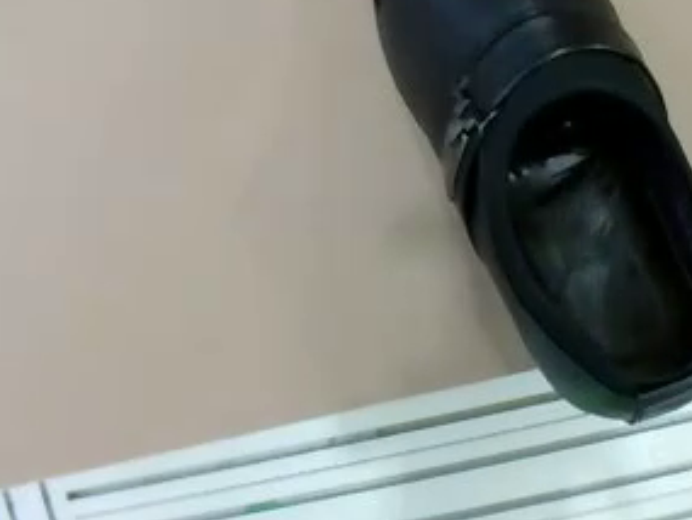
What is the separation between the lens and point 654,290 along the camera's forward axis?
1.093 feet

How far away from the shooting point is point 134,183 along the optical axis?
0.440 m

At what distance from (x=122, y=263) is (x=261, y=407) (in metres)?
0.101

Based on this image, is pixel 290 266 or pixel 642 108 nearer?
pixel 642 108

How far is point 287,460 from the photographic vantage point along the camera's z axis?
0.422 metres

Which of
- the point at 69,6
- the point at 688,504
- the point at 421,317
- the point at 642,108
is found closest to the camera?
the point at 642,108

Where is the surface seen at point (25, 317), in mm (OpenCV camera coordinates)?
(-169, 26, 443)

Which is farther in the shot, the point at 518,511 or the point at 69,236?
the point at 518,511

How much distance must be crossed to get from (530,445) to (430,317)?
0.079m

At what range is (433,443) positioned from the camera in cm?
41.4

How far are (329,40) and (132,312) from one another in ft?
0.546

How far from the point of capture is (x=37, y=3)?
45.6 centimetres

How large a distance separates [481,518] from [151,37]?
0.351 metres

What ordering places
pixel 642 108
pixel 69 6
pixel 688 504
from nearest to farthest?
pixel 642 108
pixel 69 6
pixel 688 504

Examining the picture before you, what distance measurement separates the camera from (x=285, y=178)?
430 mm

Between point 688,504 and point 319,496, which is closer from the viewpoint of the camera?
point 319,496

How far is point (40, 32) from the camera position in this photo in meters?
0.454

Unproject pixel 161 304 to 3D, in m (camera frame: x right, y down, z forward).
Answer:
(-0.092, 0.021, 0.434)

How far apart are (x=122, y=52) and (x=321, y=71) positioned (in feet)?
0.351

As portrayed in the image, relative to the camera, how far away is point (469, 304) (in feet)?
1.361

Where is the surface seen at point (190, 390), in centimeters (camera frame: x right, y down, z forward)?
(-7.7, 6.3, 42.8)

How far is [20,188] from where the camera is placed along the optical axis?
448 mm

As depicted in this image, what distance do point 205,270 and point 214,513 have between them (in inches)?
4.75
